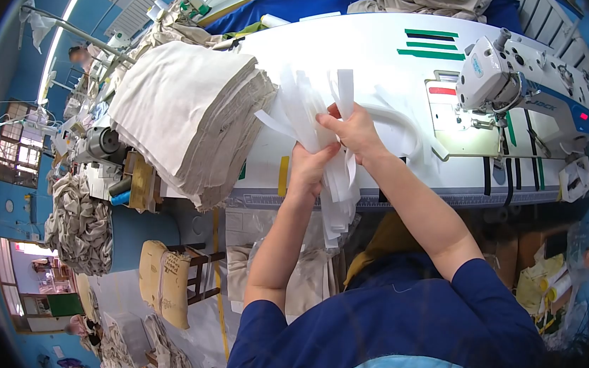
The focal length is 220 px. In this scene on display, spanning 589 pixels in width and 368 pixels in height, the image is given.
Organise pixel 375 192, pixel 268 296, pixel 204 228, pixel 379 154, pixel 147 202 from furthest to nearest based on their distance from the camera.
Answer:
pixel 204 228 → pixel 147 202 → pixel 375 192 → pixel 268 296 → pixel 379 154

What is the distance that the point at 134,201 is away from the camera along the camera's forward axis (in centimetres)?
54.2

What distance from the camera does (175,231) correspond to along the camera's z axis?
1374 millimetres

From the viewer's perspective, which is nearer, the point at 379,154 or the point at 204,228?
the point at 379,154

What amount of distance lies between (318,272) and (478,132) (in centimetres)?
61.9

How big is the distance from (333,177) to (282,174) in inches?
5.18

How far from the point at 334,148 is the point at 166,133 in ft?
1.016

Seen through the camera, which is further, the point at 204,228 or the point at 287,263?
the point at 204,228

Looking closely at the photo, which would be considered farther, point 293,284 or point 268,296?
point 293,284

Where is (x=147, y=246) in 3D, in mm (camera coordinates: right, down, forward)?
(-723, 309, 860)

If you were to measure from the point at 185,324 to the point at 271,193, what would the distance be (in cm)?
92.1

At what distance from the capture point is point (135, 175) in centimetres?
53.0

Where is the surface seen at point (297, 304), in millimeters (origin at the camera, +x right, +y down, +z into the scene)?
(7, 426, 685)

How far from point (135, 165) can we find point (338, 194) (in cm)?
58.6

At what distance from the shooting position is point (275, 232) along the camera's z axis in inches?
14.26

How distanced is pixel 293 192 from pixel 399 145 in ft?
0.752

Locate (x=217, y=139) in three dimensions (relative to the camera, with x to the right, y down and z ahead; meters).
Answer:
(-0.133, -0.076, 0.357)

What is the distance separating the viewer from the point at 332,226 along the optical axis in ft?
1.316

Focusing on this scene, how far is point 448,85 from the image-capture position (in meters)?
0.363

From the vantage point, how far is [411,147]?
37.6 centimetres

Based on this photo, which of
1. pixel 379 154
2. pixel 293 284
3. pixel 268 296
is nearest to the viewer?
pixel 379 154

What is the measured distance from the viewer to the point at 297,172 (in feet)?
1.170

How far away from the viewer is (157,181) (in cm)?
58.7
